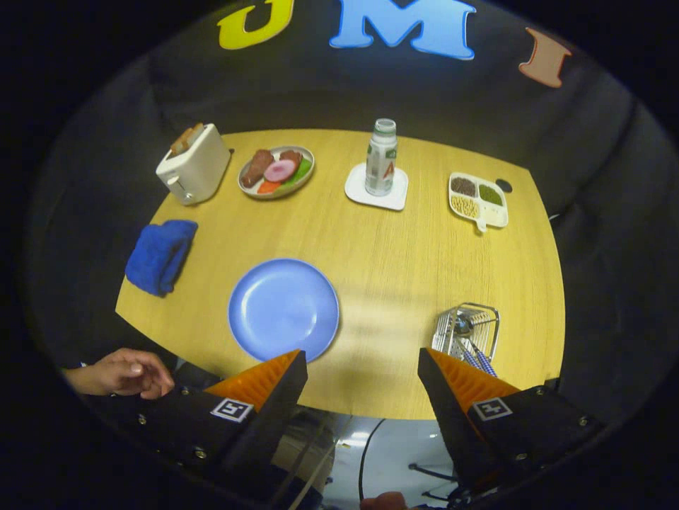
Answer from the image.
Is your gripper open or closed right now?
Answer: My gripper is open.
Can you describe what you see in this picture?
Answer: A wooden table holds a toaster with bread, a plate of food, a bottle on a white coaster, a divided dish, a folded cloth, an empty plate and a wire basket of utensils, with gripper jaws in front and a person's hand at the left.
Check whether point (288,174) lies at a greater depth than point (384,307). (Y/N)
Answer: Y
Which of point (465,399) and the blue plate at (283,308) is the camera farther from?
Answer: the blue plate at (283,308)
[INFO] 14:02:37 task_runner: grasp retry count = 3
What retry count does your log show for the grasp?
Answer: The log shows a grasp retry count of 3.
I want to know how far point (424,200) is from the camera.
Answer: 47.6 cm
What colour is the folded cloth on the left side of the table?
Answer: Dark blue
